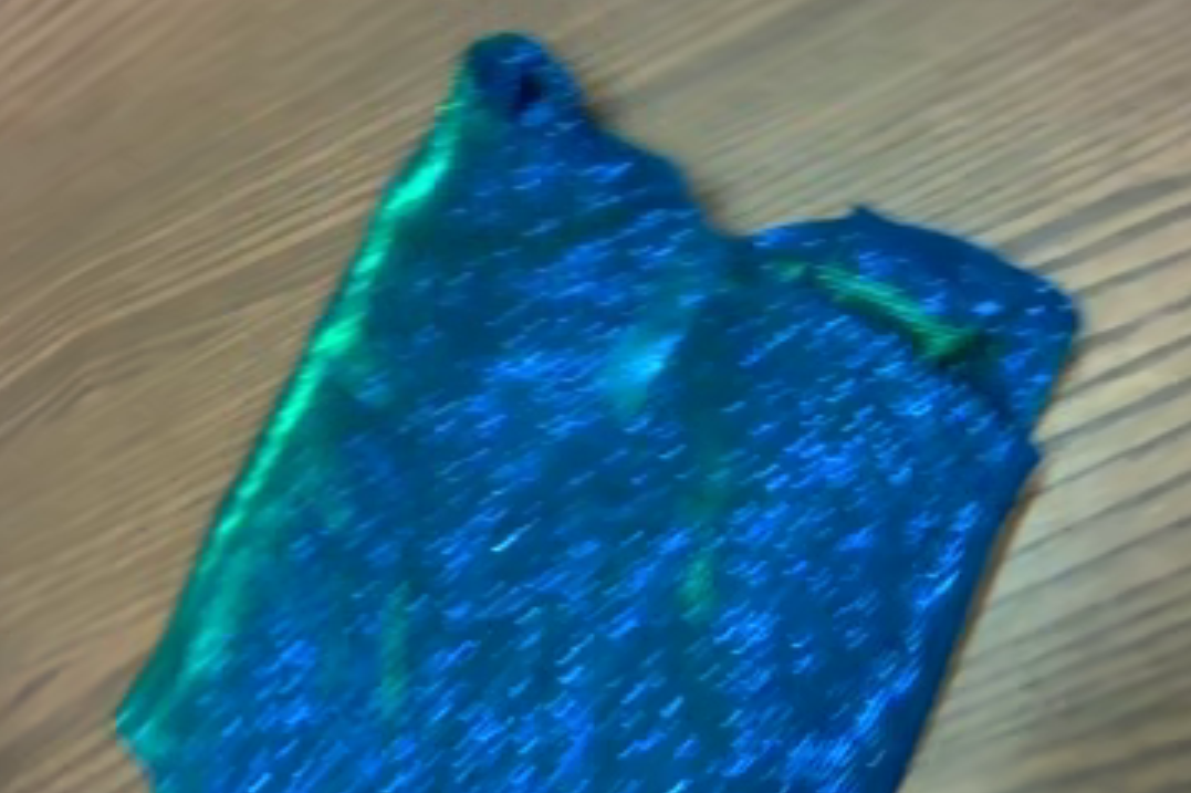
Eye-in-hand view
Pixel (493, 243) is 16mm above the tabletop.
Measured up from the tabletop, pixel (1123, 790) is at 0mm.
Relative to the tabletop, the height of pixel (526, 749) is 17mm.
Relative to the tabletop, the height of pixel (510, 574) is 17mm.
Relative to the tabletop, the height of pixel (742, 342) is 17mm.
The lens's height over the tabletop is 285mm.
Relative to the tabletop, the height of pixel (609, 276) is 17mm.
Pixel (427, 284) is 17mm above the tabletop.
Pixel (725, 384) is 18mm above the tabletop.
